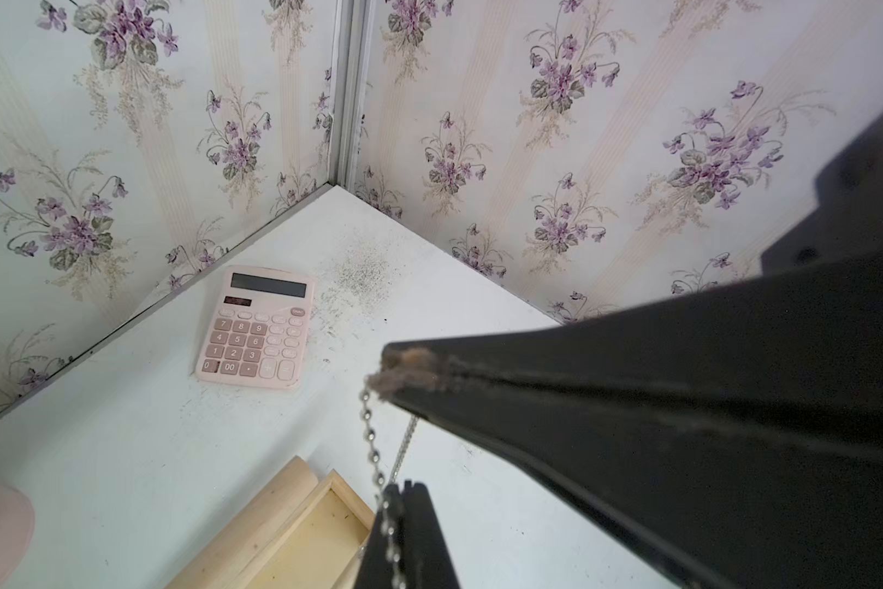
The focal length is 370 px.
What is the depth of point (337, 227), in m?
0.644
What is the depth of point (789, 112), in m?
0.404
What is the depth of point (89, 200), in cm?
37.8
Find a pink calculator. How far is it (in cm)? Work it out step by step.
Location: (252, 353)
Edges: (246, 385), (265, 268)
Size in pixels = sqrt((265 - 246)^2 + (385 - 268)^2) = 119 px
Real size ≈ 14.6 cm
Depth = focal length * real size / size in pixels = 370 * 14.6 / 119 = 45.4 cm
